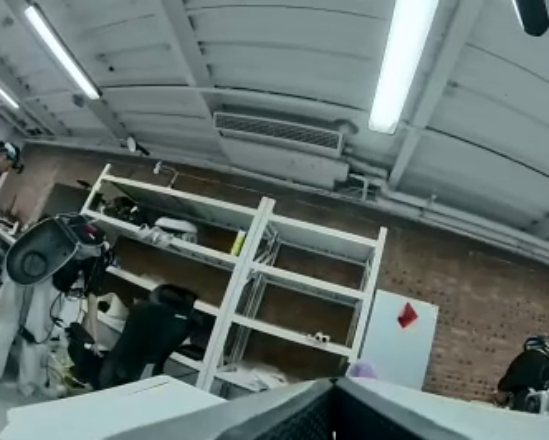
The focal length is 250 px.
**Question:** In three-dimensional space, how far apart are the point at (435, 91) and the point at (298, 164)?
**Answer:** 1.48 meters

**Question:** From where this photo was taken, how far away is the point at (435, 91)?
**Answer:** 1.41 meters

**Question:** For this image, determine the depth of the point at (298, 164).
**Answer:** 2.60 meters

